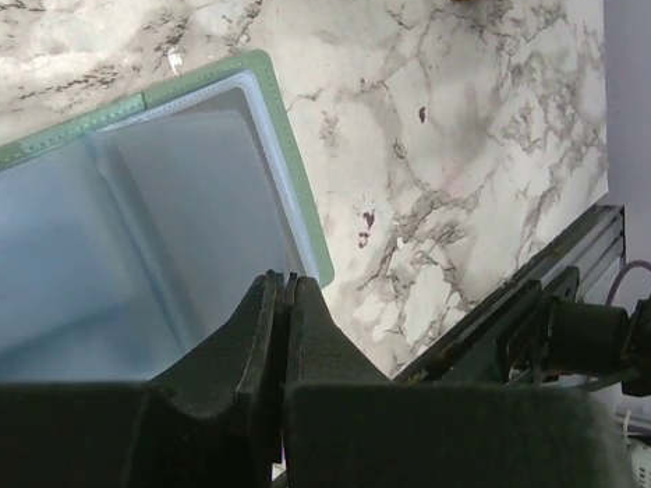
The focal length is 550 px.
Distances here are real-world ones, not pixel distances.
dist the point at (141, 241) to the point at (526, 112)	370 millimeters
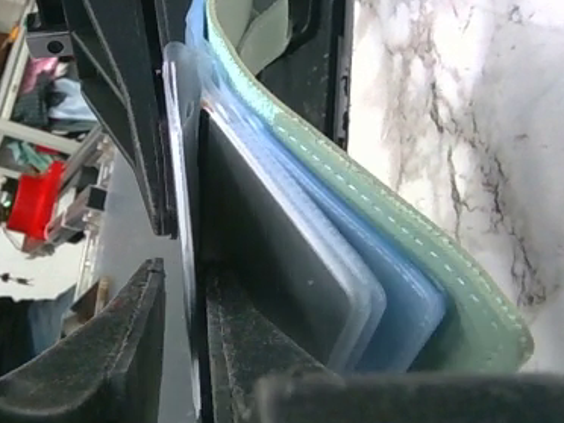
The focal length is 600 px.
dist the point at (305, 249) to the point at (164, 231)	71 millimeters
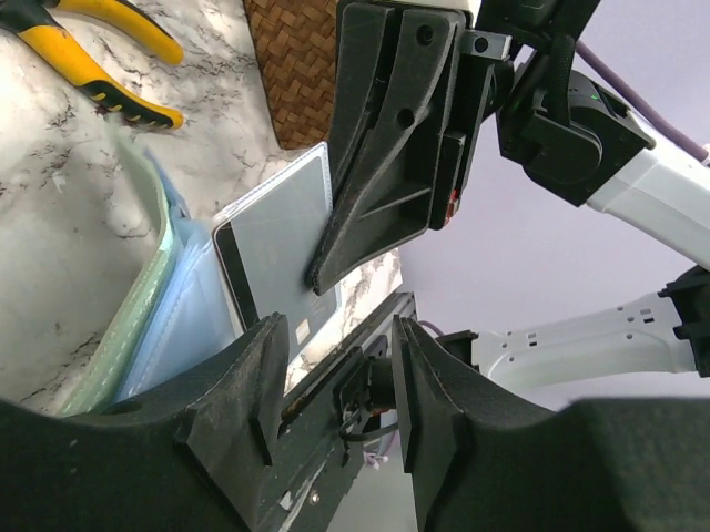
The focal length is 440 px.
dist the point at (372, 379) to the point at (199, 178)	331 millimeters
